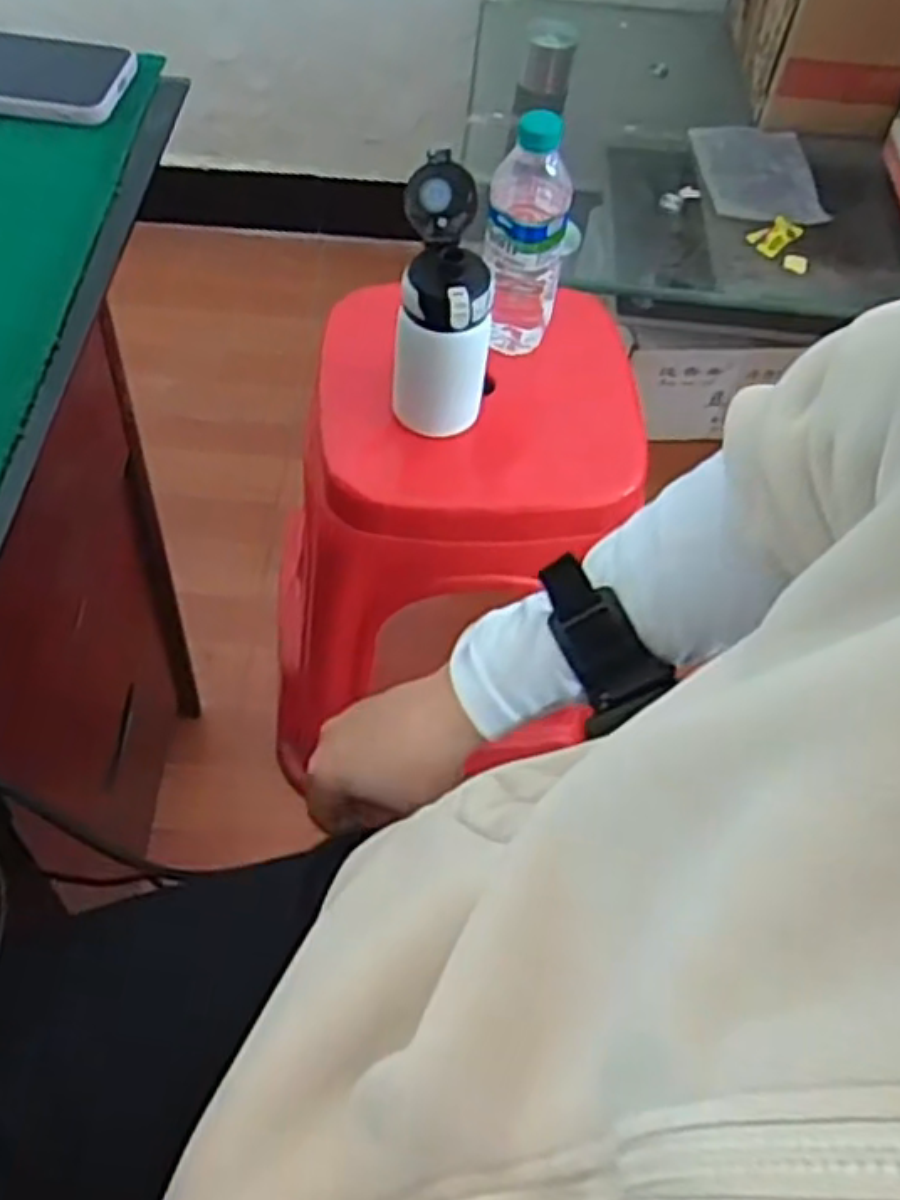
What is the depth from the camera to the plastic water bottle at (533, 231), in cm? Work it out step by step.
Edges: (540, 109), (513, 355)
Real span across the line of sight ≈ 21.0 cm
Span in the image = sqrt((540 - 513)^2 + (355 - 109)^2) = 247 px
Focal length ≈ 1020 px
Depth = focal length * real span / span in the image = 1020 * 21.0 / 247 = 86.7 cm
